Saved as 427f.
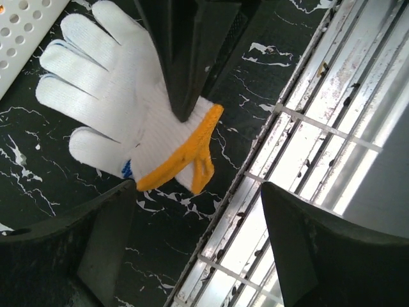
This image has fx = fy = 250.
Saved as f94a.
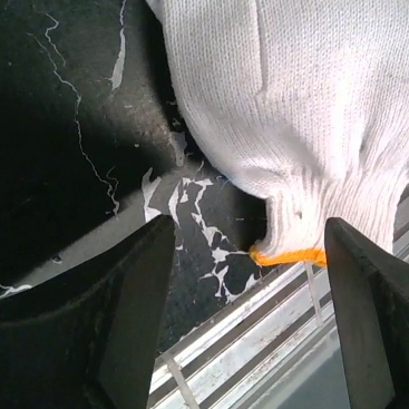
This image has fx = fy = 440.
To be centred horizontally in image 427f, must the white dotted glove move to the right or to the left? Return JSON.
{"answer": "right"}
